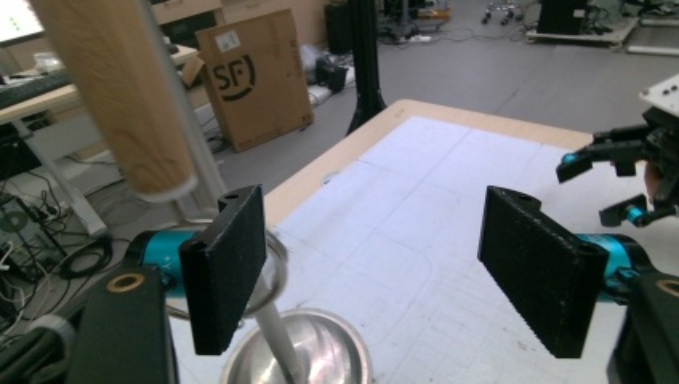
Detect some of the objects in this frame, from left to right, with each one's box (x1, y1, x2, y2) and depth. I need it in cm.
black keyboard: [0, 72, 70, 109], 118.5 cm
white desk: [0, 46, 197, 237], 152.4 cm
black computer tower: [0, 123, 42, 186], 193.0 cm
black computer tower: [160, 11, 218, 50], 225.3 cm
white desk: [173, 101, 679, 384], 47.5 cm
brown cardboard box: [197, 10, 314, 150], 180.1 cm
metal bowl: [221, 309, 372, 384], 35.0 cm
black computer tower: [325, 3, 352, 54], 288.3 cm
black metal post: [348, 0, 386, 134], 153.5 cm

